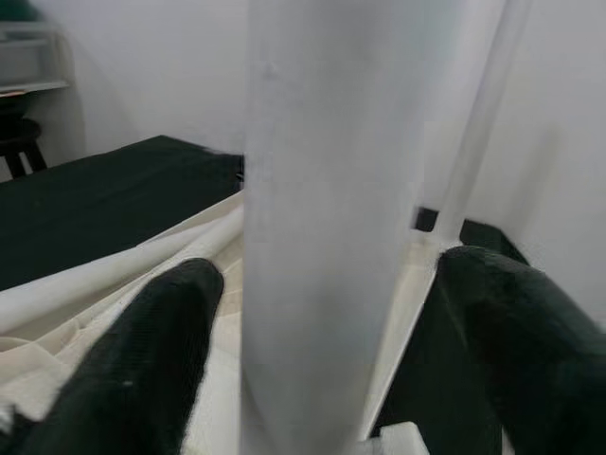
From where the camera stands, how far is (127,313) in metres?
0.07

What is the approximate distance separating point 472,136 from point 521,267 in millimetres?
521

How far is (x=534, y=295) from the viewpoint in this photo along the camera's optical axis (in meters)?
0.07

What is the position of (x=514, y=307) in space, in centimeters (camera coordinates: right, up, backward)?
(3.8, -1.4, -7.0)

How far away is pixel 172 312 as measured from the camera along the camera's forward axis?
73 millimetres

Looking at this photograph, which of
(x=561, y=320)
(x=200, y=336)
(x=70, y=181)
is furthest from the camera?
(x=70, y=181)

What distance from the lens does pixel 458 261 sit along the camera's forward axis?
9.3 centimetres

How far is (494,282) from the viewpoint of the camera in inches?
3.04

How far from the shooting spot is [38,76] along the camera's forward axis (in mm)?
895

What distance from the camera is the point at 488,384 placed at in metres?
0.07

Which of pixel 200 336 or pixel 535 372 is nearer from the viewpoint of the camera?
pixel 535 372

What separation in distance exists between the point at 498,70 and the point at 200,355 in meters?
0.55

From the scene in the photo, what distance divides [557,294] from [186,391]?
0.236 feet

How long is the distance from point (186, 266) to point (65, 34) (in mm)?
1059

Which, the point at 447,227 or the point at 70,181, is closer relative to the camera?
the point at 447,227

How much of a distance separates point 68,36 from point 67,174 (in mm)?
359

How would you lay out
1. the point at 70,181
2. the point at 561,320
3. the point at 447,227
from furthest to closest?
1. the point at 70,181
2. the point at 447,227
3. the point at 561,320

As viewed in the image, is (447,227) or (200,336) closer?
(200,336)

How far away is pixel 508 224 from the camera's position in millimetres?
704

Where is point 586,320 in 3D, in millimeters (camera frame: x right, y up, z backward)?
(46, -15, -63)

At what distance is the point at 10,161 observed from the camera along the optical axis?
921 mm

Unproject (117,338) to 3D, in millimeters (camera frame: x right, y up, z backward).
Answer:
(-32, -18, -64)
